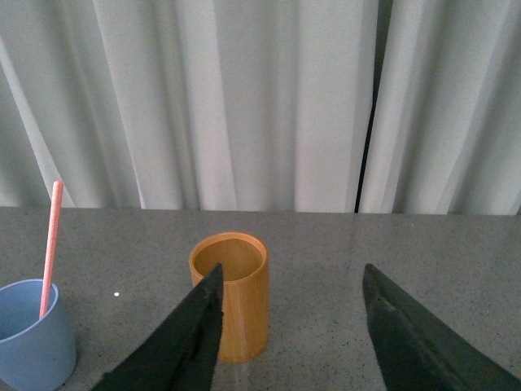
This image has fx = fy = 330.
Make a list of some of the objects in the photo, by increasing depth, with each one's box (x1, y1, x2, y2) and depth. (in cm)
1. blue cup: [0, 279, 77, 391]; 30.2 cm
2. pink stick: [39, 181, 63, 319]; 31.1 cm
3. orange cup: [189, 232, 269, 363]; 37.6 cm
4. white curtain: [0, 0, 521, 214]; 55.0 cm

